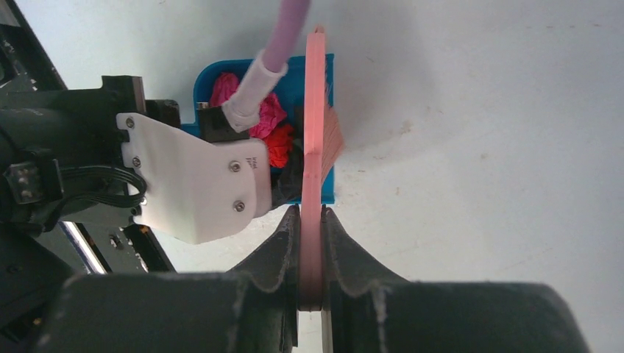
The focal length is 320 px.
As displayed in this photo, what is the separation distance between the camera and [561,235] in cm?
28.2

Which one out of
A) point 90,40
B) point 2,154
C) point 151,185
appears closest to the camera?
point 2,154

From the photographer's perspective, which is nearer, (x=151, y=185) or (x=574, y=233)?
(x=151, y=185)

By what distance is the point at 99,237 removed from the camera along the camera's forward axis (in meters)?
0.329

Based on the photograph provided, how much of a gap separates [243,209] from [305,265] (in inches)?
2.28

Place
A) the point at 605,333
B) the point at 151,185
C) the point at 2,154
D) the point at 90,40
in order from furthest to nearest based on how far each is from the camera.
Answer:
the point at 605,333, the point at 90,40, the point at 151,185, the point at 2,154

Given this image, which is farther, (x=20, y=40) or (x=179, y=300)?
(x=20, y=40)

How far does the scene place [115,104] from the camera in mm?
159

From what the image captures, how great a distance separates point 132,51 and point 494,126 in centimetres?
31.4

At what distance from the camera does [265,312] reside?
0.046 metres

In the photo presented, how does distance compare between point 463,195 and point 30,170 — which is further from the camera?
point 463,195

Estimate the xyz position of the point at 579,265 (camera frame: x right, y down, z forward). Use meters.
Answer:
(0.244, 0.082, 0.289)

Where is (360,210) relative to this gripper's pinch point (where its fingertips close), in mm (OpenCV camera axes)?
(44, 15, 145)

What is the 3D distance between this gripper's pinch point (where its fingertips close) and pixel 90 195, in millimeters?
114

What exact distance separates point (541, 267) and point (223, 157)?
0.308 metres

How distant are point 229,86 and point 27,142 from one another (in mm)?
145

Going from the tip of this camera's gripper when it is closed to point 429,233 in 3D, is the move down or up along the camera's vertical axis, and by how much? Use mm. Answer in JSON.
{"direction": "down", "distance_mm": 36}

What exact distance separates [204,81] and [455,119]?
0.680 feet

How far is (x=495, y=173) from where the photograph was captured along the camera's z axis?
0.271 m

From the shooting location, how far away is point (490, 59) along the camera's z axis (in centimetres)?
24.6

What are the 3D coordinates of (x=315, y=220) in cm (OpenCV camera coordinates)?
(0.0, 1.7, 12.4)

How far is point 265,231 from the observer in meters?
0.311

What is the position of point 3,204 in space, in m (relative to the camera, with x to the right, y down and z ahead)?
(-0.124, 0.011, 0.125)

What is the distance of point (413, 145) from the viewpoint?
271 millimetres

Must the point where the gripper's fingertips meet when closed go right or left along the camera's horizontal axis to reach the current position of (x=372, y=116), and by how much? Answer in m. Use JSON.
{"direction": "right", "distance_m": 0.050}

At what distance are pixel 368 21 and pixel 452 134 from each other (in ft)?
0.376

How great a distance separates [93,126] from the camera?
163 millimetres
